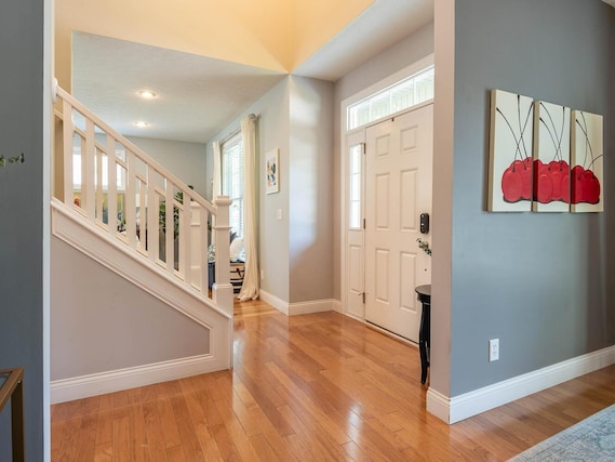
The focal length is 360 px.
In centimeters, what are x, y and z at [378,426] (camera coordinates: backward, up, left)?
(-183, -99, -36)

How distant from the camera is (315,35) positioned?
3.38m

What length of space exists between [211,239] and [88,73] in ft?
11.4

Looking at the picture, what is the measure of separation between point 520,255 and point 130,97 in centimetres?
464

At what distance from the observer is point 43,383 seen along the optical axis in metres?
1.19

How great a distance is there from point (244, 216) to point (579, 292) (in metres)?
3.74

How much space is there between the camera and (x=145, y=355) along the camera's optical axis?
2.30 m

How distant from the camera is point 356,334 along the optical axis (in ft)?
10.8

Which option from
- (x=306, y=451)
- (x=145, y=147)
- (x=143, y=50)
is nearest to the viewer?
(x=306, y=451)

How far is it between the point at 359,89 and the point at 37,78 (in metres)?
3.04

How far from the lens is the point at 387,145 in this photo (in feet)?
10.8

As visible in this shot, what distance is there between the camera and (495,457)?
5.16 ft

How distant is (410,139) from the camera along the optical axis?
3.02 m

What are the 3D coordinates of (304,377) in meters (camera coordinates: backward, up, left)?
(-2.41, -0.97, 0.02)

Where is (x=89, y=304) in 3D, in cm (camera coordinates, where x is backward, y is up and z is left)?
(-215, -43, 129)

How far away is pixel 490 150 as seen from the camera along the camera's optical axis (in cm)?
193

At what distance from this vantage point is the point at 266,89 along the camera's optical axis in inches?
169

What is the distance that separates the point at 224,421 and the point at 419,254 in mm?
1907

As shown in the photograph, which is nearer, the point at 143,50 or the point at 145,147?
the point at 143,50

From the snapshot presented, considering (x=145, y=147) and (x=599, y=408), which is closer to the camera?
(x=599, y=408)

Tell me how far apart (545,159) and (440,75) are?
2.81ft

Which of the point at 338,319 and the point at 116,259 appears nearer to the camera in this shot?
the point at 116,259

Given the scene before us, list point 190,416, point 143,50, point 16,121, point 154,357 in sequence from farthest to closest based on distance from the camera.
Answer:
point 143,50
point 154,357
point 190,416
point 16,121
